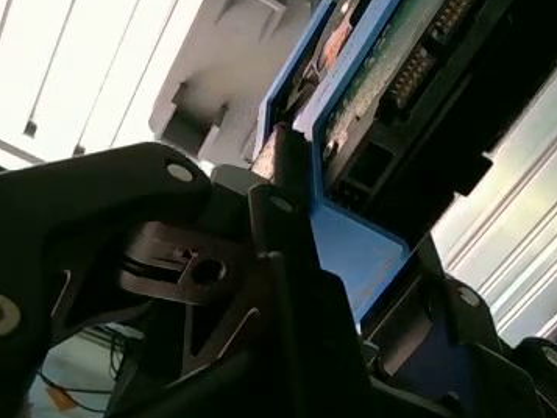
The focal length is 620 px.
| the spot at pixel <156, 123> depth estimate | 470 millimetres |
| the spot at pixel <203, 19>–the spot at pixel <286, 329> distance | 384 millimetres |
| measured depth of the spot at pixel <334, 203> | 135 millimetres |
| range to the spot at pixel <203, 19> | 436 millimetres |
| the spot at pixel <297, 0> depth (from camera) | 425 millimetres |
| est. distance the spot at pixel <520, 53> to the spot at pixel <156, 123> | 377 millimetres |
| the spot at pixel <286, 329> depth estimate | 86 millimetres |
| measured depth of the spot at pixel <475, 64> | 123 millimetres |
